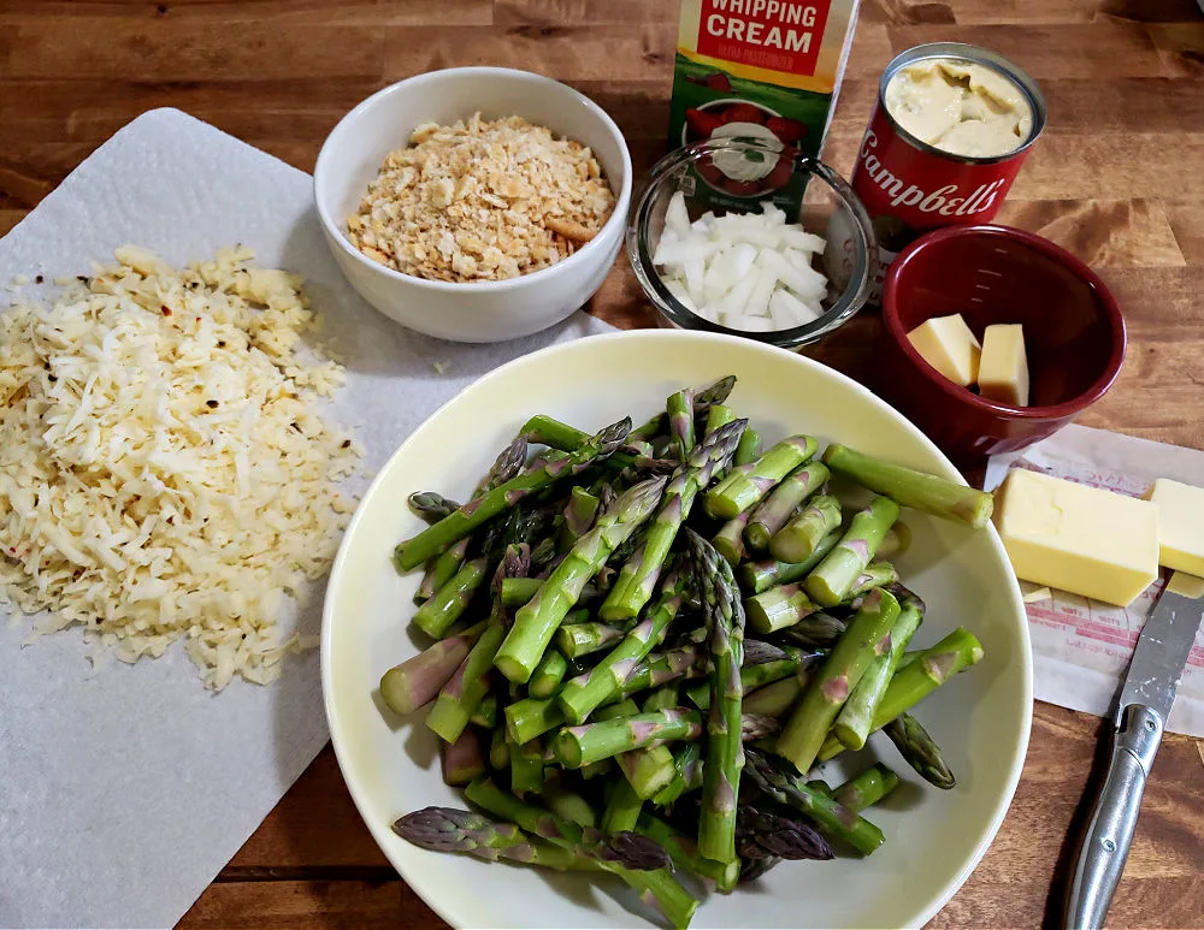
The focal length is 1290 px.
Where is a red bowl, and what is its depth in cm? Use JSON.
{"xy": [981, 302], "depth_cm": 49.9}
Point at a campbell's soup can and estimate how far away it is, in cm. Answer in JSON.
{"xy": [944, 143], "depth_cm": 47.8}
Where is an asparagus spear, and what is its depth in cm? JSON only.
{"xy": [720, 702], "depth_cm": 38.0}
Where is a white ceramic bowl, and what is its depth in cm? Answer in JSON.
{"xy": [450, 106], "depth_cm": 53.6}
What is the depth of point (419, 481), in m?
0.431
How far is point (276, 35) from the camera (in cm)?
61.7
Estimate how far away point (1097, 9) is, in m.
0.631
